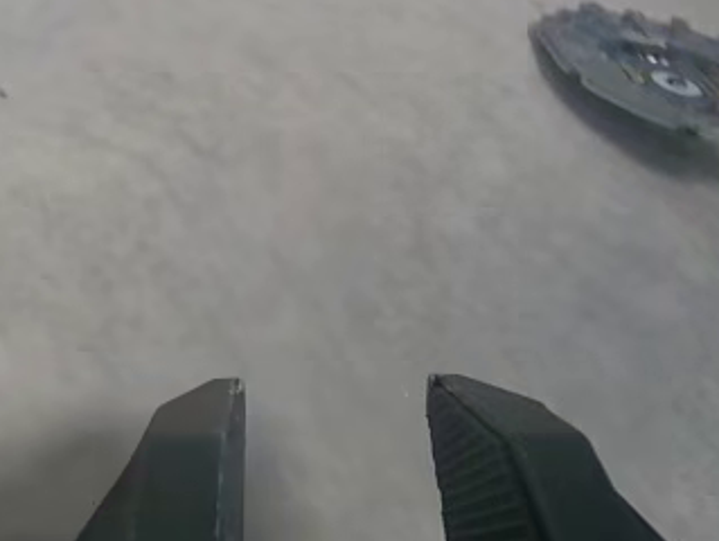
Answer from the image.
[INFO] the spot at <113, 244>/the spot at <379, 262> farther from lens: the spot at <379, 262>
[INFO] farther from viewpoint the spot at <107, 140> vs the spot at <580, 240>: the spot at <580, 240>
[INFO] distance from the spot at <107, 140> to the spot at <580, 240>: 104 millimeters
